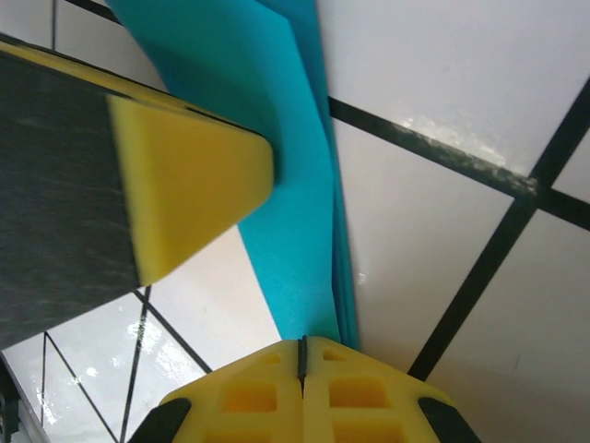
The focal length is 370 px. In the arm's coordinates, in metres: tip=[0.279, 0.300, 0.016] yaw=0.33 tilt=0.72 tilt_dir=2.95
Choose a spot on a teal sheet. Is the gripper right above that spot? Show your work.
Teal sheet: pixel (244, 59)
Where the gripper would land: (318, 349)
Offset right in the image ≈ -0.019 m
Offset up in the image ≈ 0.077 m
Image right, in the arm's axes = (cos(yaw), sin(yaw)) = (cos(0.33), sin(0.33)) = (0.946, 0.324)
Image up, in the arm's axes = (-sin(yaw), cos(yaw)) = (-0.324, 0.946)
Move = offset right * image right + offset up * image up = -0.019 * (0.946, 0.324) + 0.077 * (-0.324, 0.946) = (-0.043, 0.067) m
Target = tip + move = (0.279, 0.300) + (-0.043, 0.067) = (0.236, 0.367) m
Distance to move = sqrt((-0.043)^2 + 0.067^2) = 0.080 m
Lined up (within 0.02 m)? 0.080 >= 0.02, so no
